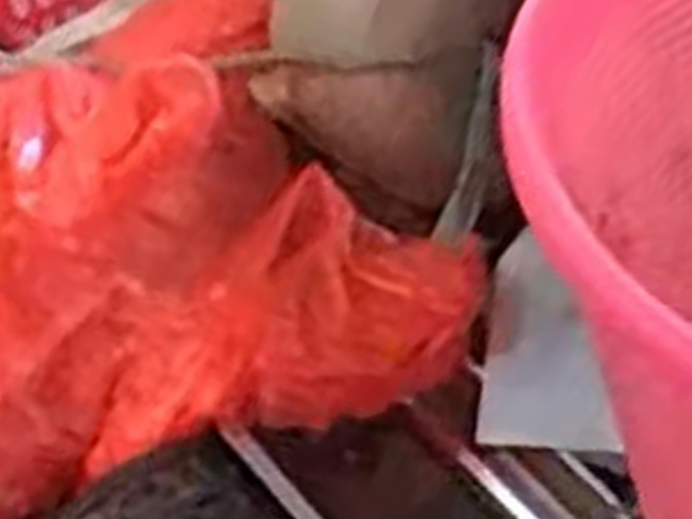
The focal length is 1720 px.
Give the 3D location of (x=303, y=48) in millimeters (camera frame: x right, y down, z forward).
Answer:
(-20, -98, 806)

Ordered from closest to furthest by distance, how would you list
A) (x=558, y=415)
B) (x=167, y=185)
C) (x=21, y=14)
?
(x=558, y=415) < (x=167, y=185) < (x=21, y=14)

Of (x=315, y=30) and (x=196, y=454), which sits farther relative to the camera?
(x=315, y=30)

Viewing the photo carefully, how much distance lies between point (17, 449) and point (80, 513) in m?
0.038

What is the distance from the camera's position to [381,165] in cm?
79.1

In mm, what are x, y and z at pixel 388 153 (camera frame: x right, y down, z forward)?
(19, -48, 783)

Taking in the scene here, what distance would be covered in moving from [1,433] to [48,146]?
12.1cm

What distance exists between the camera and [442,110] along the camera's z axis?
75.7 centimetres

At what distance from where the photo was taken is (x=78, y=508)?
2.293 ft

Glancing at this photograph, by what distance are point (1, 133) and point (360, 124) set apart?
0.526 feet

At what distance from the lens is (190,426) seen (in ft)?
2.352

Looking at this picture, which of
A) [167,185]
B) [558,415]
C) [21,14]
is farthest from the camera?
[21,14]

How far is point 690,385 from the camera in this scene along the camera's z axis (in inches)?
11.68

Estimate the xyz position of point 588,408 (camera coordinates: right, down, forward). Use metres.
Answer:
(0.096, 0.059, 0.680)

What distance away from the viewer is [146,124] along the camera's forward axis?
0.742 m

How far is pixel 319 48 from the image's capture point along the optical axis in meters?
0.799

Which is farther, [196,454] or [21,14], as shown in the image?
[21,14]

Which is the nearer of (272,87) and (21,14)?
(272,87)

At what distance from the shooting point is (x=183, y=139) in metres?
0.756

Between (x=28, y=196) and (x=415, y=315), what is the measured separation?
170mm

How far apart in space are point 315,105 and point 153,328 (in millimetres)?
136

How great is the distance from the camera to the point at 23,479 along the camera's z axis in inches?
27.62

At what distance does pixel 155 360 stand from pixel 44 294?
0.058 metres
